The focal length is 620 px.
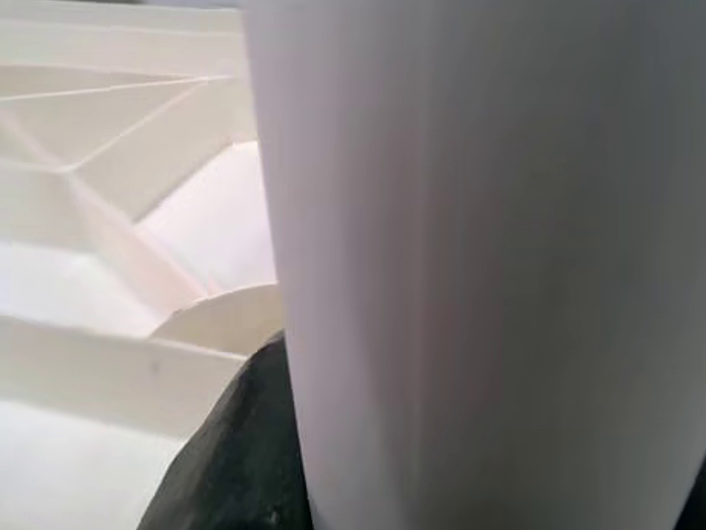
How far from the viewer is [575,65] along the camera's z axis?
45mm

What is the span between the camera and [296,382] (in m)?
0.062

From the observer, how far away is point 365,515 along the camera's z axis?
0.191 feet

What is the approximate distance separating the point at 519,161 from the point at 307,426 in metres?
0.032

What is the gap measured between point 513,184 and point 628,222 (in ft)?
0.034

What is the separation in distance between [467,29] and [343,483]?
4.2 cm

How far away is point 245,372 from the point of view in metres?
0.071

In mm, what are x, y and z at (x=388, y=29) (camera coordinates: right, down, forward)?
(3, -19, 49)

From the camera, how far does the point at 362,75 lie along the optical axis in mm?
52

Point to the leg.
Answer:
(526, 248)

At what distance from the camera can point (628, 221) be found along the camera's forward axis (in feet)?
0.165

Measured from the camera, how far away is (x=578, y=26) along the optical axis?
4.4 cm

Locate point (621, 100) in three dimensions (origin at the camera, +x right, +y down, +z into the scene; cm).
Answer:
(2.1, -1.3, 4.6)

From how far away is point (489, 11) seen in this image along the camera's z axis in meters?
0.046
